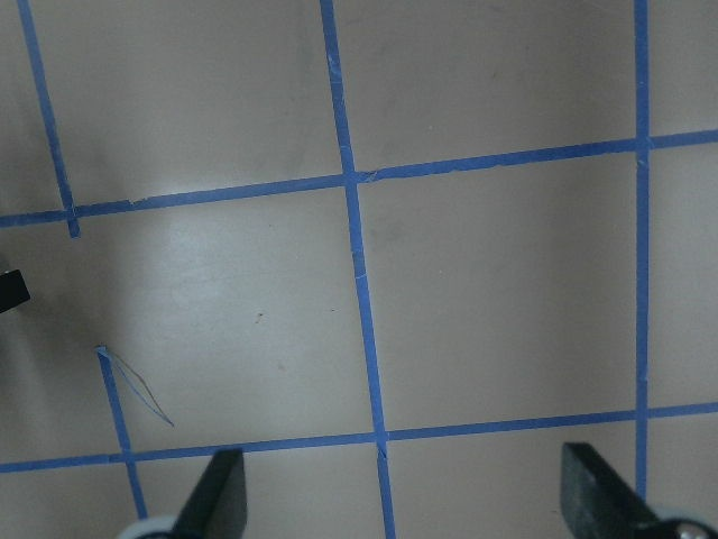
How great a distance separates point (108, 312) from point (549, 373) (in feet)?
1.321

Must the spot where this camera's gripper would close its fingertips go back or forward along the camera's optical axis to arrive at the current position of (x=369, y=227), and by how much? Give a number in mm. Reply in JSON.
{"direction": "forward", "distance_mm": 286}

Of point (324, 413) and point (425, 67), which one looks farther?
point (324, 413)

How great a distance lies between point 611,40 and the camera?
40.3 cm

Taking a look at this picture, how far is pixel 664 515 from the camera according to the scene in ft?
1.636

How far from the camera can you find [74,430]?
1.656ft

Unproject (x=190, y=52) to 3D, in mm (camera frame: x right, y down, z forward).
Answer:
(-138, -175, 419)

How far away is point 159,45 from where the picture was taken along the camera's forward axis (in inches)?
16.47

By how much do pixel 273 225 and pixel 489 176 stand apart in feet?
0.612

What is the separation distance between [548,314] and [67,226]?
0.428 metres

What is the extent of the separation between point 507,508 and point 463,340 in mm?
178

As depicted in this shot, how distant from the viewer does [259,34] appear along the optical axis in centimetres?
41.3

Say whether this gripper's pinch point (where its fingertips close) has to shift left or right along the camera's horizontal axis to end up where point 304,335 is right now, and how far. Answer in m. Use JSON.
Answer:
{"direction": "left", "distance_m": 0.063}

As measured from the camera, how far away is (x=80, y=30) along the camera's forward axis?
1.372ft

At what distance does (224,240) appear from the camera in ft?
1.489

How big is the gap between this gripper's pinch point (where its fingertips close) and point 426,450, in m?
0.355

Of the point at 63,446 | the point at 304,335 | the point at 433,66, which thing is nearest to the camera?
the point at 433,66

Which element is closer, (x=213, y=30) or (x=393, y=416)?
(x=213, y=30)

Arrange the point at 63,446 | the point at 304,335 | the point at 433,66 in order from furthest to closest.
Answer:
1. the point at 63,446
2. the point at 304,335
3. the point at 433,66

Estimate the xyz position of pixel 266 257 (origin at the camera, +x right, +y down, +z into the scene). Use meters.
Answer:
(-0.083, -0.010, 0.456)

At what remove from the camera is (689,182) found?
1.395 feet

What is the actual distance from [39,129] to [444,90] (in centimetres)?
34.0

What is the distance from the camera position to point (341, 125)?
427 millimetres

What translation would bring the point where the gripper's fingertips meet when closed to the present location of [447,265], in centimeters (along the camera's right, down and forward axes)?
(6.2, -6.1, 29.0)

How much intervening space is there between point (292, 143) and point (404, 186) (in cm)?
10.0

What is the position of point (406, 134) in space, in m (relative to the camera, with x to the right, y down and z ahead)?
(0.037, -0.111, 0.426)
